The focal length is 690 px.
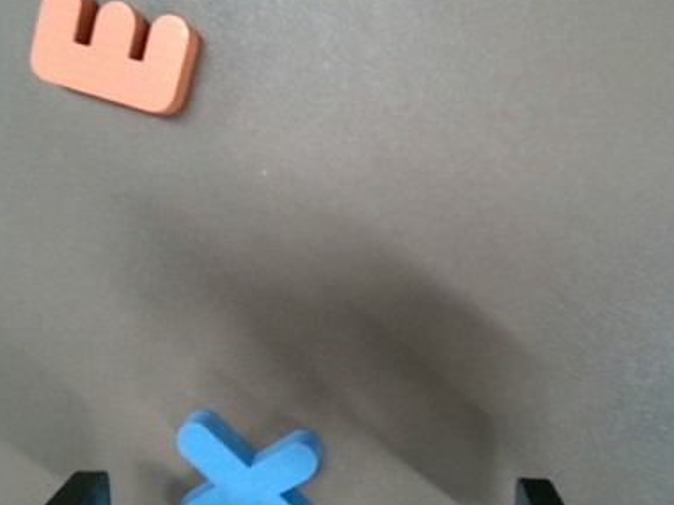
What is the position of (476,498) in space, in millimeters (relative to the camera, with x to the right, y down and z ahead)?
(32, 57, 158)

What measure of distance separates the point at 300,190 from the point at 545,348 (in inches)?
2.53

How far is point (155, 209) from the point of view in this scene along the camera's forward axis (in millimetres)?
154

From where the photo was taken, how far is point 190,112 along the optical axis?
0.492 ft

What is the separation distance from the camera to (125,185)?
15.4cm

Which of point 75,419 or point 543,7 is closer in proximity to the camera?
point 543,7

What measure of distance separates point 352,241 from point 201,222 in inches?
1.33

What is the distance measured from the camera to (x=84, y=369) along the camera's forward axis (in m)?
0.162

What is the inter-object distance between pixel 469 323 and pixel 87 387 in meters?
0.090

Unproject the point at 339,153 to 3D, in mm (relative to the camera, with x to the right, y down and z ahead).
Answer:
(1, -21, 148)

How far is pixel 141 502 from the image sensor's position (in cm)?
16.6

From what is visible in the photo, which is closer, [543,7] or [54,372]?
[543,7]

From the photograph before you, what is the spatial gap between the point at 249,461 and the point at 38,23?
0.104m

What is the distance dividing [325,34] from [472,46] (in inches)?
1.22

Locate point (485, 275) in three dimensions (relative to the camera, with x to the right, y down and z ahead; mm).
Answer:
(32, 5, 149)

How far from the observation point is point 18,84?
153mm

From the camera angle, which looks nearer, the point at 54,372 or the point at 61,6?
the point at 61,6

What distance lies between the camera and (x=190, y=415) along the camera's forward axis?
0.521 feet

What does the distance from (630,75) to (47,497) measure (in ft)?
0.541

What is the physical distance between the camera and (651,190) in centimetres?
14.3

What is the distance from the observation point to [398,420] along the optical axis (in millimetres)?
156
